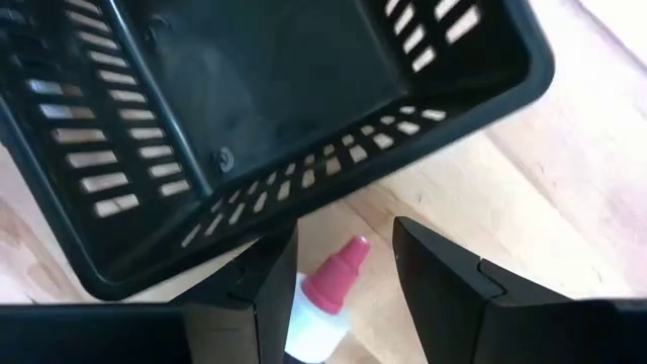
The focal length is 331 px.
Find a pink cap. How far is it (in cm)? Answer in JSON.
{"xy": [335, 275], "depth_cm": 11.8}
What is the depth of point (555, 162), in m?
0.121
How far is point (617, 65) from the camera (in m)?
0.117
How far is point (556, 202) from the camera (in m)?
0.123
